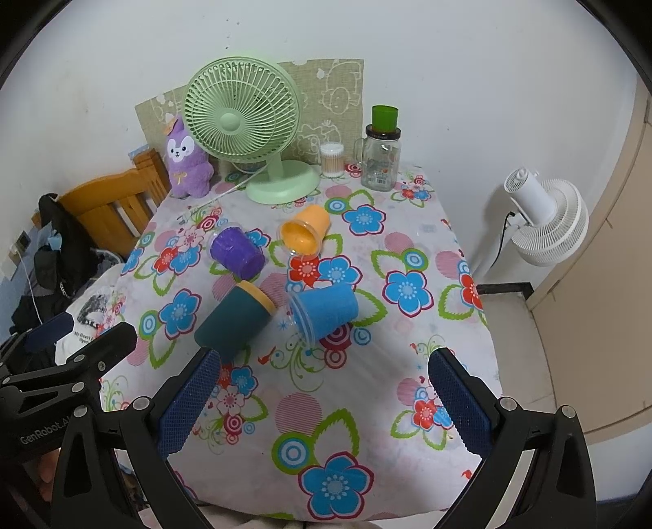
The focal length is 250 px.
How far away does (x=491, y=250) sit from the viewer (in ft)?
2.183

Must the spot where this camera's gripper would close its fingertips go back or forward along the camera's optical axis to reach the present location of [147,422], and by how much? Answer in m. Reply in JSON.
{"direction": "back", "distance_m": 0.073}

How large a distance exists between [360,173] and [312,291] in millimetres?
395

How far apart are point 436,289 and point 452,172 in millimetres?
451

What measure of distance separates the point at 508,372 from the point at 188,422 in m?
1.343

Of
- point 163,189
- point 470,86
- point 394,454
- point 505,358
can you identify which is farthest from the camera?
point 505,358

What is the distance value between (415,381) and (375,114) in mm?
461

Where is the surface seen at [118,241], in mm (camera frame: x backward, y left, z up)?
(-763, 839, 152)

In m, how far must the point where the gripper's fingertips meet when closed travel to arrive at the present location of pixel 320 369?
0.196

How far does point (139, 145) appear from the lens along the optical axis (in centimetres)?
50.6

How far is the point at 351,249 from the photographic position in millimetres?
426

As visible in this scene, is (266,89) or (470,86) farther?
(470,86)

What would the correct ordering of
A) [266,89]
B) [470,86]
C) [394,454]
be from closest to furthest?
[394,454], [266,89], [470,86]

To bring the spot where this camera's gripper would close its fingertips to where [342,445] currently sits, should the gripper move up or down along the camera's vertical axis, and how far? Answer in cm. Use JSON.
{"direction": "down", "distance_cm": 16.0}

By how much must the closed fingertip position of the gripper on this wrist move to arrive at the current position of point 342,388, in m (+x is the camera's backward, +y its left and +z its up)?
(-0.162, -0.022, -0.100)

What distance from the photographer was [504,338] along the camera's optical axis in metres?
1.019

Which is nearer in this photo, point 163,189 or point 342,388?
point 342,388

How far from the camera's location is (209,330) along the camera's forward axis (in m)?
0.292

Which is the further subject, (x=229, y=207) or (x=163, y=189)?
(x=163, y=189)

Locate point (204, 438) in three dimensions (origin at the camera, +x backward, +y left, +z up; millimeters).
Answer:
(-250, 156, -209)

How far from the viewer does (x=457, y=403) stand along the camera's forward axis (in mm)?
79

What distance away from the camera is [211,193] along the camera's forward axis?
569 millimetres

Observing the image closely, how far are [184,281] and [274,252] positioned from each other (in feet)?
0.577

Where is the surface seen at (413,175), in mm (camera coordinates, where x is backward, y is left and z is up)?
(-566, -224, 259)

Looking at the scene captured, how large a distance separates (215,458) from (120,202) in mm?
826

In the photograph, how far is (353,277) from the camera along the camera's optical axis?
0.390 meters

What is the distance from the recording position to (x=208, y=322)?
299 millimetres
